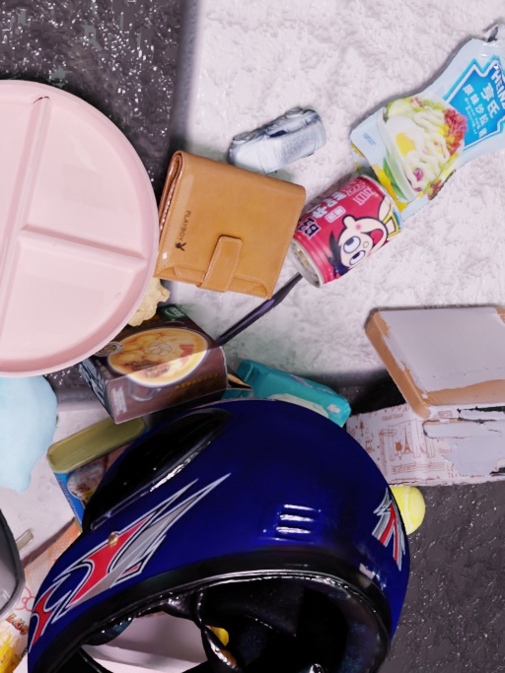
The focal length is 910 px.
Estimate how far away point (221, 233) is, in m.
0.76
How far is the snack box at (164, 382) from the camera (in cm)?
78.9
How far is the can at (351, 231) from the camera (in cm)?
82.7
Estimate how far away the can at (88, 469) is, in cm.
85.5
